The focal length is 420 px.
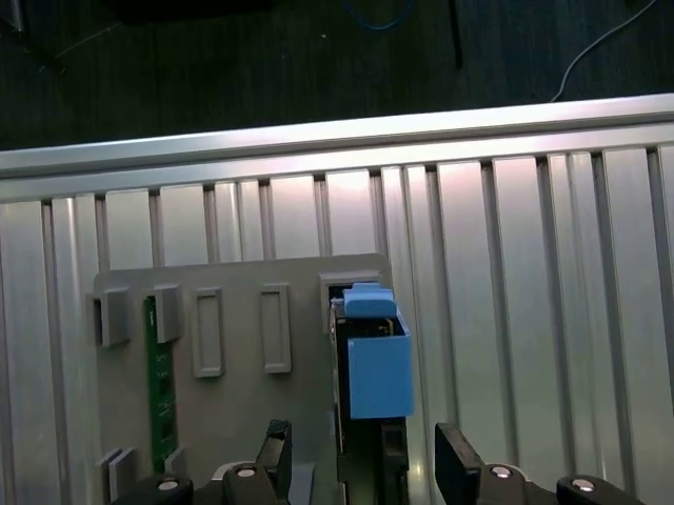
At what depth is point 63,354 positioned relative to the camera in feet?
0.961

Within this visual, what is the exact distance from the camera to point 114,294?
0.273m

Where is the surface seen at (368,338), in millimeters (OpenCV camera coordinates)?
(10, 27, 137)

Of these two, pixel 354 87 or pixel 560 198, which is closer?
pixel 560 198

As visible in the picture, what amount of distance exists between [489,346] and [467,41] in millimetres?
1107

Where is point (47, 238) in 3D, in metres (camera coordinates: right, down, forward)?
(-0.209, -0.014, 0.298)

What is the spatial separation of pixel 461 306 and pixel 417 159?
109 millimetres

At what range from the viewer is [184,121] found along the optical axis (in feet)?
3.748

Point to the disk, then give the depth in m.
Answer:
(371,368), 0.134 m

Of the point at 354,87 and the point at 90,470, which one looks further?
the point at 354,87

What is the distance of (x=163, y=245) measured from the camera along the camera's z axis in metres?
0.295

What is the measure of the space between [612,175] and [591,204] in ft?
0.086

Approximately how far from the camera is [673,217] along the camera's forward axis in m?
0.293

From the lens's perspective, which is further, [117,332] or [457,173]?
[457,173]

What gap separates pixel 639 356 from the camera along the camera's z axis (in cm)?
29.0

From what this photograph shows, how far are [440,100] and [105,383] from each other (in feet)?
3.576

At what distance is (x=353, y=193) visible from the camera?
11.69 inches

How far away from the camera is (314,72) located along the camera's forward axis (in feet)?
3.753

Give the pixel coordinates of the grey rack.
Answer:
(237,309)
